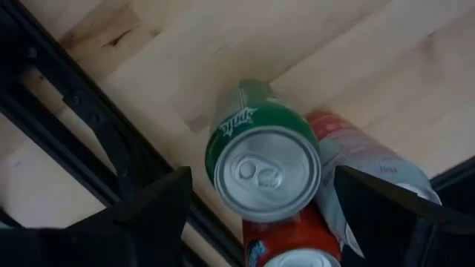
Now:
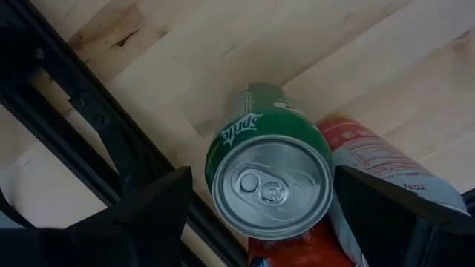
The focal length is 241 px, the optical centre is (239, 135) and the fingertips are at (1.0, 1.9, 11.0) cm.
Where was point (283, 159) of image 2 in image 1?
[276, 148]
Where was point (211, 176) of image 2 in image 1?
[212, 166]
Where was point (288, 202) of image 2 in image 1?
[282, 186]
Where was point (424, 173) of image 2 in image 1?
[397, 158]
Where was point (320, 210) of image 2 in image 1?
[309, 192]
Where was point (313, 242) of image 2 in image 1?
[303, 224]
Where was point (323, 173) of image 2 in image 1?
[311, 159]
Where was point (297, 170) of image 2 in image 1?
[289, 157]
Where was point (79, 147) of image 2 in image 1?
[74, 146]
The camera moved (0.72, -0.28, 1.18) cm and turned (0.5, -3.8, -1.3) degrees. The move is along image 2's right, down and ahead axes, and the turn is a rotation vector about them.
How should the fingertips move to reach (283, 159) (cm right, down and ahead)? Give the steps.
Same point in image 1: (276, 148)
Lens distortion: small
With the camera's turn undone = (276, 148) rotated by (-0.5, 3.8, 1.3) degrees = (292, 151)
Disparity in x = 292 − 283 = 9 px, too small to triangulate
Estimated depth ≈ 10.7 cm
Right of the camera = (x − centre x) × depth / focal length = (283 − 239) × 10.7 / 241 = 2.0 cm
Down from the camera = (y − centre y) × depth / focal length = (159 − 135) × 10.7 / 241 = 1.1 cm
Offset = (right, down, depth) − fingertips = (2.0, 1.1, 10.7) − (1.0, 1.9, 11.0) = (1.0, -0.8, -0.3) cm
If I closed now, would that point be between the fingertips? yes
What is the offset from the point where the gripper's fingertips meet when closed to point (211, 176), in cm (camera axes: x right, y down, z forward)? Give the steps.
Same point in image 1: (212, 166)
Lens distortion: small
With the camera's turn undone = (212, 166) rotated by (-0.5, 3.8, 1.3) degrees = (227, 168)
Disparity in x = 227 − 211 = 16 px
Pixels from centre = 227 − 239 = -12 px
Depth = (focal length × move right − pixels from centre × move ahead) / disparity = (241 × 0.72 − (-12) × 1.18) / 16 = (173.52 − (-14.16)) / 16 = 187.68 / 16 = 11.7 cm
Right of the camera = (x − centre x) × depth / focal length = (211 − 239) × 11.7 / 241 = -1.4 cm
Down from the camera = (y − centre y) × depth / focal length = (176 − 135) × 11.7 / 241 = 2.0 cm
Offset = (right, down, depth) − fingertips = (-1.4, 2.0, 11.7) − (1.0, 1.9, 11.0) = (-2.4, 0.1, 0.7) cm
If I closed now, would that point be between the fingertips? maybe
